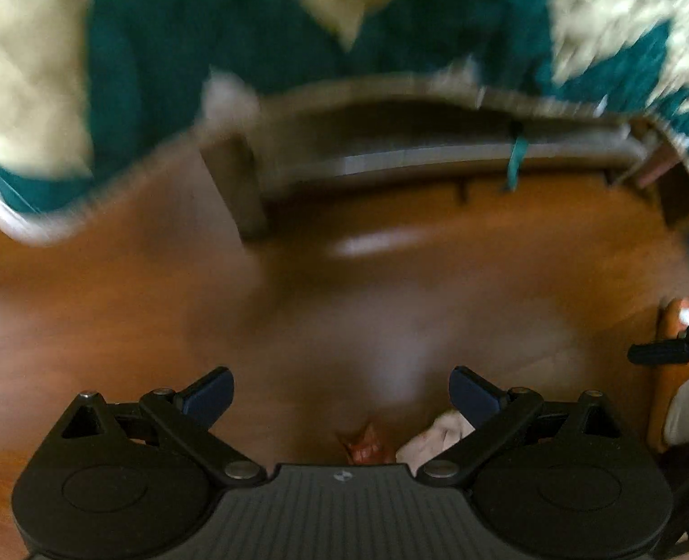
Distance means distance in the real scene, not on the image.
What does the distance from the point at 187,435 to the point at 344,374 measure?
27.2 cm

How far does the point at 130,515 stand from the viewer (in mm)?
39

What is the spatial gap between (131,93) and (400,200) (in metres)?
0.328

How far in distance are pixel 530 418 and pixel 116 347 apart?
15.40 inches

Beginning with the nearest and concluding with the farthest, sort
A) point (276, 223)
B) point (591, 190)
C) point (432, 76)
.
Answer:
1. point (432, 76)
2. point (276, 223)
3. point (591, 190)

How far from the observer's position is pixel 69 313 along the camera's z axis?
1.034 feet

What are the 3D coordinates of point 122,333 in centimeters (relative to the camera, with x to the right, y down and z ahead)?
(-25.0, 5.9, 32.0)

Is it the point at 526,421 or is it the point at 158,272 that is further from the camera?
the point at 158,272

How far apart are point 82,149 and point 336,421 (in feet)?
1.017

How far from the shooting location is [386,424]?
1.057 feet

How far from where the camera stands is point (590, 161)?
1.083 ft

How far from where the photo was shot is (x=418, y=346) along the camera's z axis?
346 millimetres

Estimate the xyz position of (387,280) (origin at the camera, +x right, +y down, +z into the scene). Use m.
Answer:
(0.046, 0.001, 0.362)

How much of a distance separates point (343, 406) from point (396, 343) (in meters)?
0.084

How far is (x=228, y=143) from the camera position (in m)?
0.195

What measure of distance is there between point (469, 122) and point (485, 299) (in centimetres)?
19.8

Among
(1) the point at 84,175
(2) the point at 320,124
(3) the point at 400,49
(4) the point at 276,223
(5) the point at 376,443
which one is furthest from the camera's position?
(4) the point at 276,223

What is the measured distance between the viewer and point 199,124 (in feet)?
0.445

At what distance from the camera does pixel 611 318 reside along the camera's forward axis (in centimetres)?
37.8

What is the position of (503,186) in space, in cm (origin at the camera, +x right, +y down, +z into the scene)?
(21.4, -12.6, 41.0)

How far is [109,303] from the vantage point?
326 mm

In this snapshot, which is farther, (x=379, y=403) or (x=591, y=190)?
(x=591, y=190)
